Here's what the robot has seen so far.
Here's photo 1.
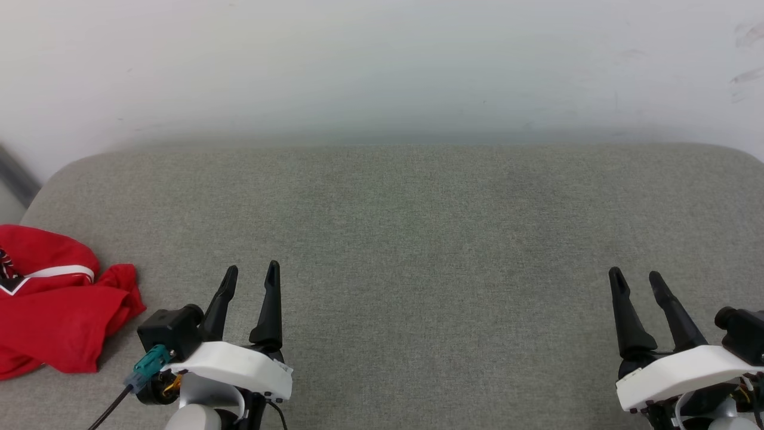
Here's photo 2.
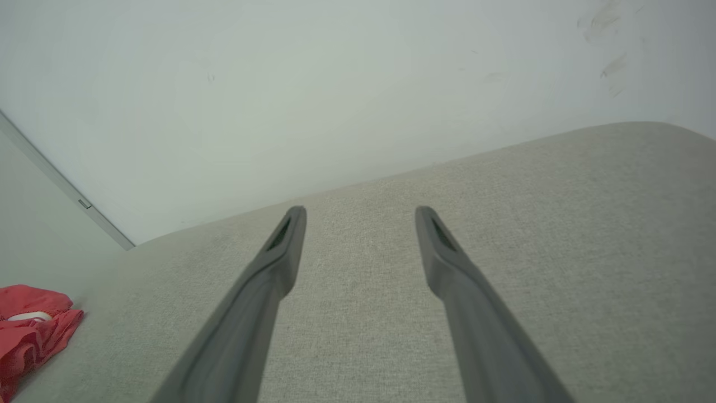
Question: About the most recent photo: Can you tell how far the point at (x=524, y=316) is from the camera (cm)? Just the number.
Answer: 19.9

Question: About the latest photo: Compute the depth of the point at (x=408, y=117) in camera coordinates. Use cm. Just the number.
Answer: 56.5

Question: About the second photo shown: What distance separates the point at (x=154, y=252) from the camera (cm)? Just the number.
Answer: 55.0

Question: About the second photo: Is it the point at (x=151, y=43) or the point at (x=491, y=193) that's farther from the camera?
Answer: point at (x=151, y=43)

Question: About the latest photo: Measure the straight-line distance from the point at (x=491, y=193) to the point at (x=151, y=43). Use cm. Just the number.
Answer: 70.7

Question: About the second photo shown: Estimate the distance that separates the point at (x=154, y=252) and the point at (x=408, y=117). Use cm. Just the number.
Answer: 59.0

